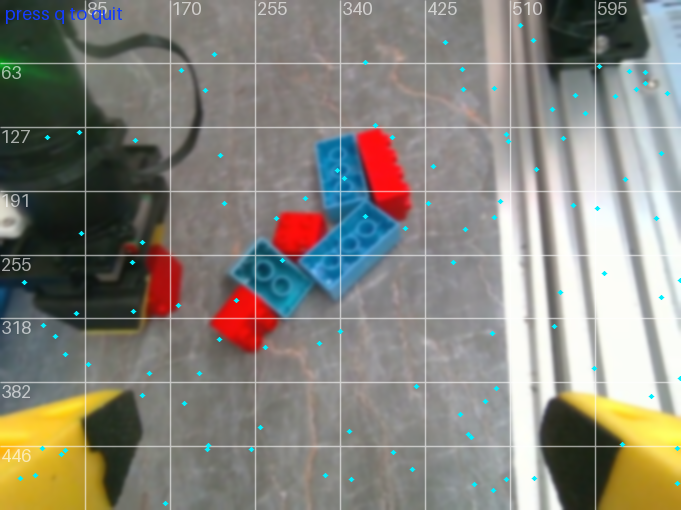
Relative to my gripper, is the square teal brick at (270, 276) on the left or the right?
left

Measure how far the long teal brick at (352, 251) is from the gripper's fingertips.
183 mm

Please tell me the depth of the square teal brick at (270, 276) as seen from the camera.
277 mm

